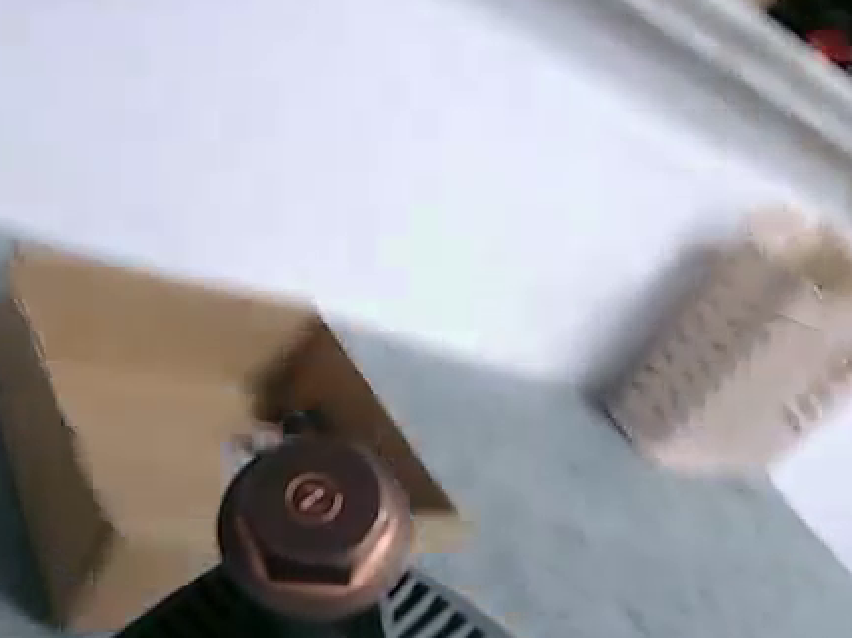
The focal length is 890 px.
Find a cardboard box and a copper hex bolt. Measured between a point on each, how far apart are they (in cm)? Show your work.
Cardboard box: at (129, 377), depth: about 41.2 cm
Copper hex bolt: at (314, 516), depth: about 10.2 cm
Difference in the image plane: about 10.2 cm
Depth difference = 41.2 - 10.2 = 31.0 cm
Distance = sqrt(difference in the image plane^2 + depth difference^2) = sqrt(10.2^2 + 31.0^2) = 32.6 cm
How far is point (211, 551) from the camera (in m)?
0.28
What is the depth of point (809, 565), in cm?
63.5
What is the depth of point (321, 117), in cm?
47.9
